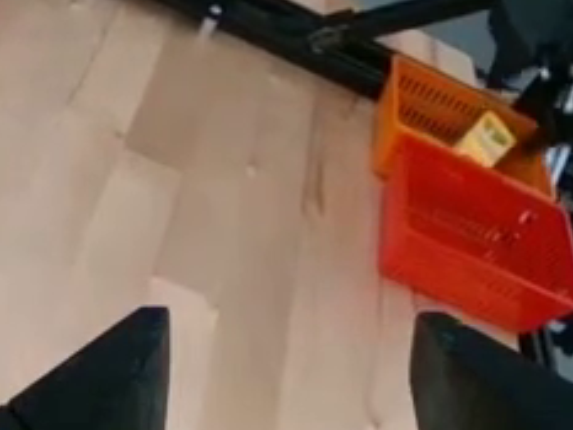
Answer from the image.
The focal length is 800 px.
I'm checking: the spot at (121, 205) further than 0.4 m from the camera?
Yes

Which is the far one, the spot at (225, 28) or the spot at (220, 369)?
The spot at (225, 28)

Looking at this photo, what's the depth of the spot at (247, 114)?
0.656 m

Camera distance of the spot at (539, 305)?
0.592 m

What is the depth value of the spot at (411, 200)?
0.673 m

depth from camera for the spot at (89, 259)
0.480 m

